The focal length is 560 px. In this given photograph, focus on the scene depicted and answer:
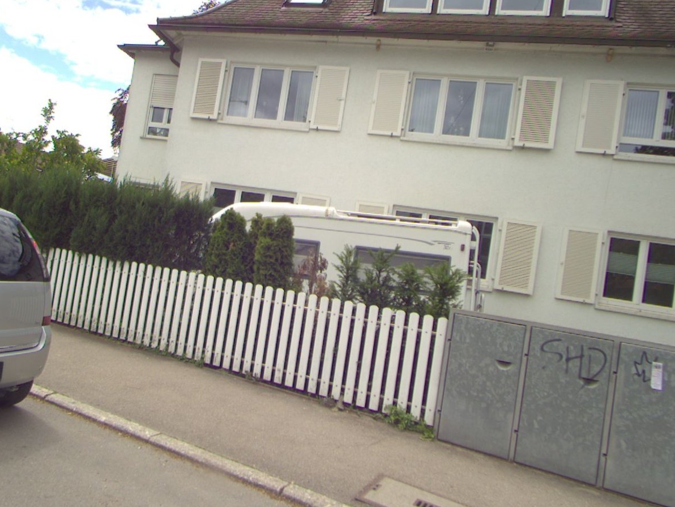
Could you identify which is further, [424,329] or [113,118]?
[113,118]

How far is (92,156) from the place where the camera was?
11.8m

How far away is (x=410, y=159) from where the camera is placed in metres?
12.6

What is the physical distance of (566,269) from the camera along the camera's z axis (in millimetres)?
11905

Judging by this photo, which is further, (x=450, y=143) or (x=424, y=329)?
(x=450, y=143)

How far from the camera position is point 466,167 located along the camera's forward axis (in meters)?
12.4

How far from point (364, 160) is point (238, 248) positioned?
635 cm

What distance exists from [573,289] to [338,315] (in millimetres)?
7443

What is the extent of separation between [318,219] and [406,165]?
12.9ft

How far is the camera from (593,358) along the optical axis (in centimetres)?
504

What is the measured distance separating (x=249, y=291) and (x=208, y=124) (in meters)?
8.00

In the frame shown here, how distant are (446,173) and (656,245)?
4.15 meters

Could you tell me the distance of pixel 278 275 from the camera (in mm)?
6569

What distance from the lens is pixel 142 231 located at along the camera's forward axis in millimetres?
7144

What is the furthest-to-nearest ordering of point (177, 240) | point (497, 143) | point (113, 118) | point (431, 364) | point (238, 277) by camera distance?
point (113, 118)
point (497, 143)
point (177, 240)
point (238, 277)
point (431, 364)

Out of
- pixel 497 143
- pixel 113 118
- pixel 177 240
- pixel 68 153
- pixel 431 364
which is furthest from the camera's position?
pixel 113 118

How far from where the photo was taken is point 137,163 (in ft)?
48.5

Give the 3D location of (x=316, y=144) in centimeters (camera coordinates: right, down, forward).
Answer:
(-50, -243, 1293)

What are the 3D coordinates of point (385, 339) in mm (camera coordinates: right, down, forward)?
(468, 837, 5794)

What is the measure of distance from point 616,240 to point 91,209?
9.99 meters

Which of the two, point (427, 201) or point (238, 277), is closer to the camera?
point (238, 277)

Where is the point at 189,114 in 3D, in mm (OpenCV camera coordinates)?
(-3690, -3332, 13489)

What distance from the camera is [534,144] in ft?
39.6
